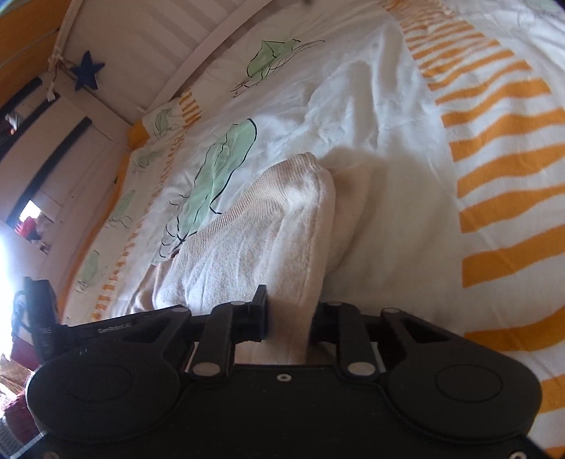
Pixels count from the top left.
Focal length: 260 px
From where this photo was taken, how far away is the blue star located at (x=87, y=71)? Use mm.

about 912mm

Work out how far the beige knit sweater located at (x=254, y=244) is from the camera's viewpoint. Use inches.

about 7.2in

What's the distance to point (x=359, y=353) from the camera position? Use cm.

about 6.3cm

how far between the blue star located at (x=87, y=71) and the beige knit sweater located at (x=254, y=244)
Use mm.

about 1537mm

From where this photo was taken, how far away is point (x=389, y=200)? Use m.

about 0.157m

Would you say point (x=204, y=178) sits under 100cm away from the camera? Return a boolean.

true

